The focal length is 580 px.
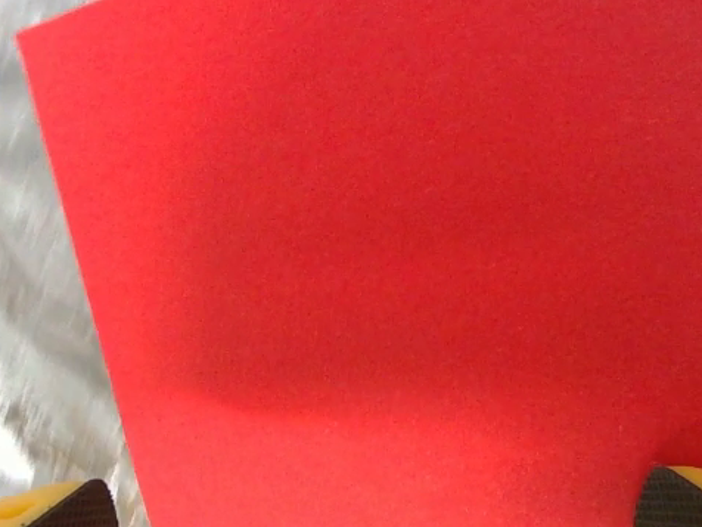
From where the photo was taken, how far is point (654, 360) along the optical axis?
87 millimetres

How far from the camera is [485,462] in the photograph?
0.097 meters

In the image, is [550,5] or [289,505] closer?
[550,5]

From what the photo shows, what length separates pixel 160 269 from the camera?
0.359 ft

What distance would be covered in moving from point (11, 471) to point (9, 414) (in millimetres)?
14

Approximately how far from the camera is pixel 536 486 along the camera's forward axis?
0.095 meters

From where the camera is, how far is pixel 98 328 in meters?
0.115

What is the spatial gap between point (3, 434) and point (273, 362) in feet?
0.240

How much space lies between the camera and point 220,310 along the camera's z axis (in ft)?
0.352

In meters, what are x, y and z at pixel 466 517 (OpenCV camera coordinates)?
(0.021, 0.045, 0.100)

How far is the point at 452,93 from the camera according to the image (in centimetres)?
8.9

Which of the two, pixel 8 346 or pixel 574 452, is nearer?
pixel 574 452

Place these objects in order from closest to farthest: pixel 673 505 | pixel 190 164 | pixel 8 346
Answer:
pixel 673 505
pixel 190 164
pixel 8 346

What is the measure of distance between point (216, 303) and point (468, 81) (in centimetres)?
5.9

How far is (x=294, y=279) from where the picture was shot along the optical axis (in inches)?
4.02

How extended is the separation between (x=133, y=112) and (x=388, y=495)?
83mm

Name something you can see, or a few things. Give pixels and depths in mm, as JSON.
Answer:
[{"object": "paper", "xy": [459, 269], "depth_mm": 93}]

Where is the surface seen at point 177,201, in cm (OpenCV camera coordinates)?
(-3.1, -1.1, 10.6)
